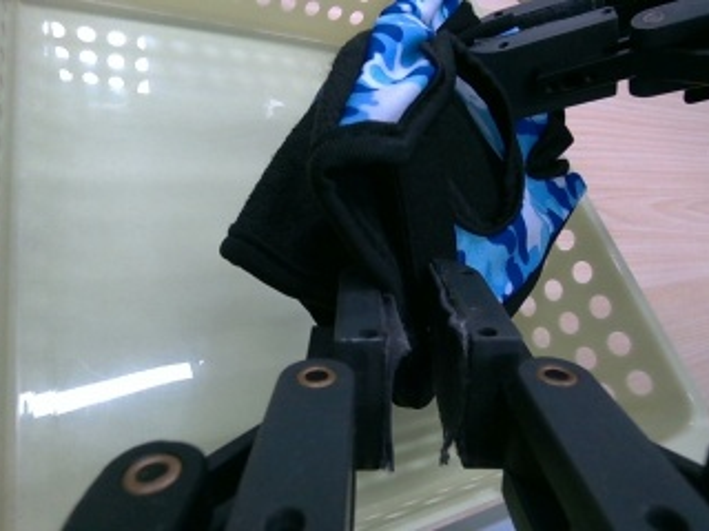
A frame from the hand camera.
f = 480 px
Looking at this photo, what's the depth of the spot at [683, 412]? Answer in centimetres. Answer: ~15.3 cm
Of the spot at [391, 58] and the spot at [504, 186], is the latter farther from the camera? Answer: yes
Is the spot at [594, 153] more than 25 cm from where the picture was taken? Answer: yes
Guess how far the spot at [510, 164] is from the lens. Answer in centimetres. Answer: ~11.8 cm
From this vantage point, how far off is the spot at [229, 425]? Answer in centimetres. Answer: ~17.5 cm
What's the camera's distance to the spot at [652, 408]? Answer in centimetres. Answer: ~16.2 cm
